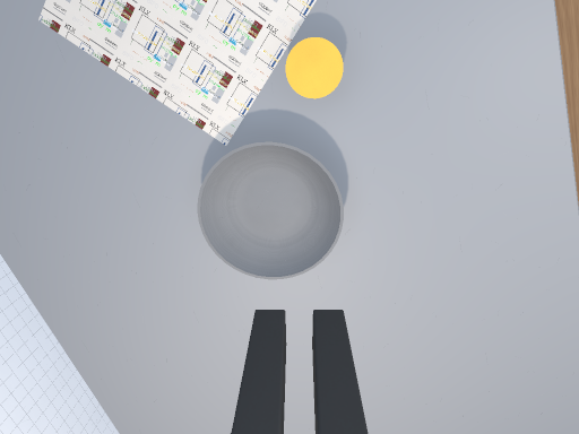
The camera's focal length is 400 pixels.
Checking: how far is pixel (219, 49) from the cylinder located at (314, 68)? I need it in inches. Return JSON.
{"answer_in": 3.7}
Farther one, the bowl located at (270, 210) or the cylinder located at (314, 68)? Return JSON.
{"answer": "bowl"}
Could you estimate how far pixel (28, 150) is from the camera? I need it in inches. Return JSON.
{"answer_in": 16.9}
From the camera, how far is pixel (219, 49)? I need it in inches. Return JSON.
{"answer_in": 14.9}
